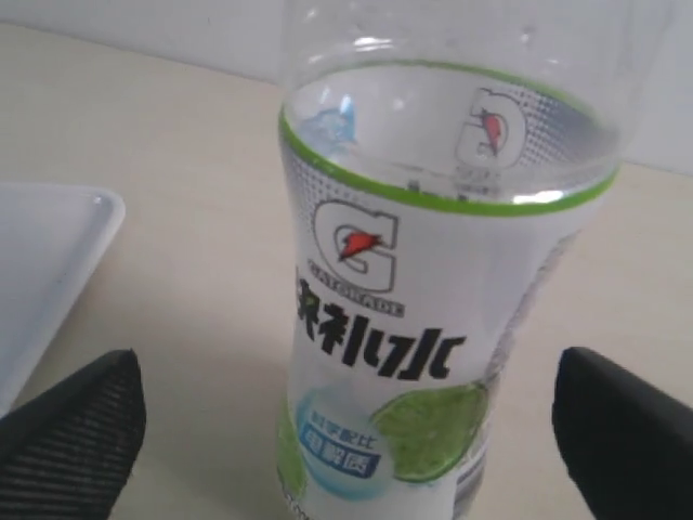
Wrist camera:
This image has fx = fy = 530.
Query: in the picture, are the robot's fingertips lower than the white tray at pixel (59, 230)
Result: yes
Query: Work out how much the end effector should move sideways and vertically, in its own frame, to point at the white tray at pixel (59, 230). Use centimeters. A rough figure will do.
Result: left by 16 centimeters / down by 3 centimeters
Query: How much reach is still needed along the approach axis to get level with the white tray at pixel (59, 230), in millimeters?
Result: 187 millimeters
